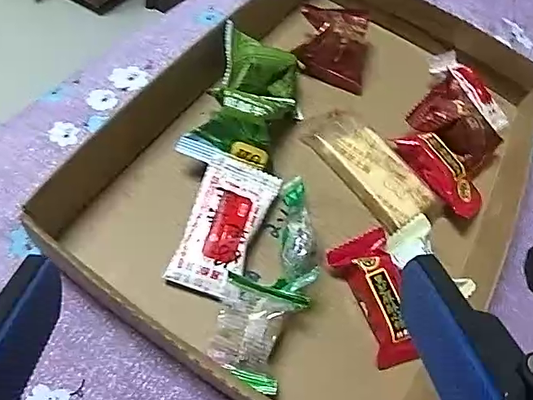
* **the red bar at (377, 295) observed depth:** 22.3 cm
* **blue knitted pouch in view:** No
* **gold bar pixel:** (377, 173)
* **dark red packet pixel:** (336, 42)
